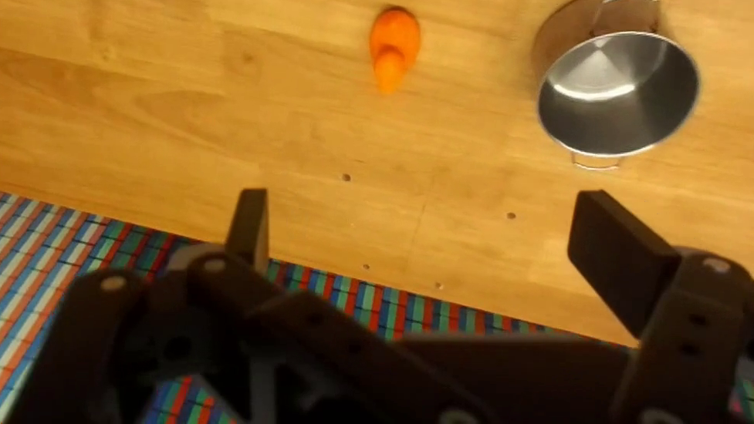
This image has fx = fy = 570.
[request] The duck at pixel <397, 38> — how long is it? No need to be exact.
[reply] 6 cm
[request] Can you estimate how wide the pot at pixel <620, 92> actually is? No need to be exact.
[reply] 10 cm
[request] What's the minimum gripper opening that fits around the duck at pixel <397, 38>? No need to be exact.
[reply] 4 cm
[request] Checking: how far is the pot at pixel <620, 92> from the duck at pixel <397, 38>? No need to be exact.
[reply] 17 cm
